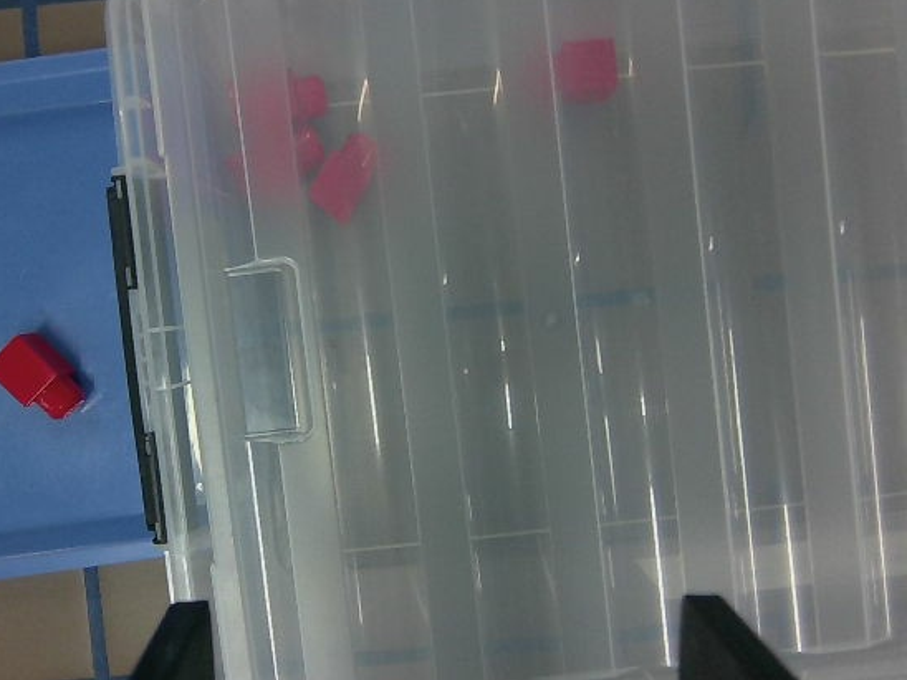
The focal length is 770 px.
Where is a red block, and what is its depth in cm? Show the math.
Pixel: (30, 368)
Edge pixels: (6, 345), (72, 411)
Apparent span = sqrt((72 - 6)^2 + (411 - 345)^2) = 93 px
Physical span: about 5.8 cm
Distance = focal length * physical span / apparent span = 770 * 5.8 / 93 = 48.0 cm
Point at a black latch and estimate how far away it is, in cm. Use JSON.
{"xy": [124, 268], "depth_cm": 34.1}
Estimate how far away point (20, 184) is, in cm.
51.3
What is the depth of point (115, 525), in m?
0.521
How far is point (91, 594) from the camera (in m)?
0.529
